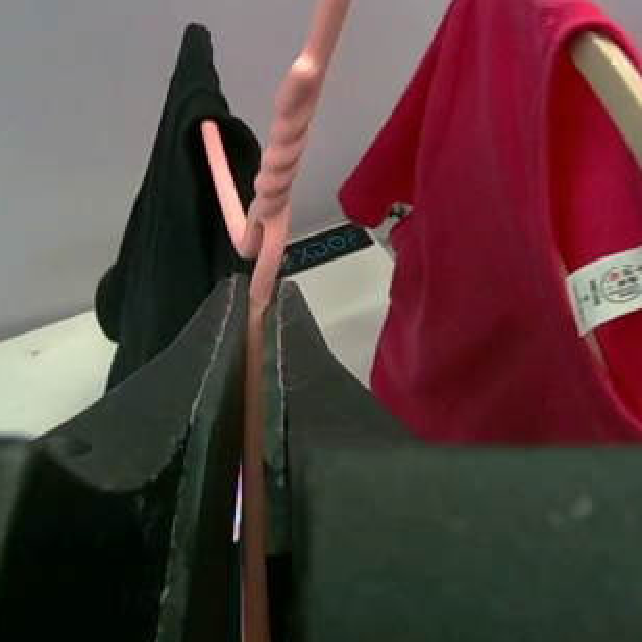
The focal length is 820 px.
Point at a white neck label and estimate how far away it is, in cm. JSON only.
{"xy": [613, 286], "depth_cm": 28.0}
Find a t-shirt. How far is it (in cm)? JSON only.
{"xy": [178, 199], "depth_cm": 19.7}
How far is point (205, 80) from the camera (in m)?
0.200
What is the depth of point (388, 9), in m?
0.648
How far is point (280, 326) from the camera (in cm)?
11.7
